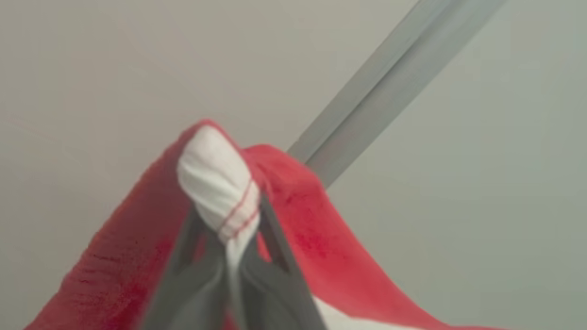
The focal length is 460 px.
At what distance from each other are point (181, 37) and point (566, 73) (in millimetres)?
374

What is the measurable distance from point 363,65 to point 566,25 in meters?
0.20

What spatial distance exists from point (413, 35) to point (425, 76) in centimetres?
5.0

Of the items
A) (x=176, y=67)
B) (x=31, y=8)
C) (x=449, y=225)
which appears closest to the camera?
(x=31, y=8)

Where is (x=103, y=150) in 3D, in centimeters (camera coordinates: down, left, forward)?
(-1.1, 14.1, 33.4)

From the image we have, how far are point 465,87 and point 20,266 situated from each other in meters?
0.42

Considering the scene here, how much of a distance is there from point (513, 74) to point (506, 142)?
81 mm

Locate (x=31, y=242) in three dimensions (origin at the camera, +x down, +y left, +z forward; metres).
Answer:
(0.064, 0.211, 0.358)

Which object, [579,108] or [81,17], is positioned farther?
[579,108]

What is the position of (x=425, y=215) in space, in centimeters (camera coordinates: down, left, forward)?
(5.3, -13.9, 52.5)

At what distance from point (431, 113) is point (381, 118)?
0.161 ft

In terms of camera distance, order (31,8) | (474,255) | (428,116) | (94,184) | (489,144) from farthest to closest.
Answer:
(474,255), (489,144), (428,116), (94,184), (31,8)

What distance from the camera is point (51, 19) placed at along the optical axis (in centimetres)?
26.7

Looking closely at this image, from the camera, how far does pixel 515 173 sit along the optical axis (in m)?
0.54

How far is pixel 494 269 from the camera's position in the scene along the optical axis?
2.080 ft

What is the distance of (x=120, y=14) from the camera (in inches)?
11.07

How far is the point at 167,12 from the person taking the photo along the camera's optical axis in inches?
11.54

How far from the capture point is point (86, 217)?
364mm

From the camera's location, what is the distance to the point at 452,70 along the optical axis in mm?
423

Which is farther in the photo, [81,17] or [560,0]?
[560,0]

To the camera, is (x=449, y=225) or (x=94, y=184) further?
(x=449, y=225)

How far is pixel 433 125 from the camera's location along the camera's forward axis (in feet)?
1.49

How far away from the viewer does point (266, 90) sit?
1.175 feet
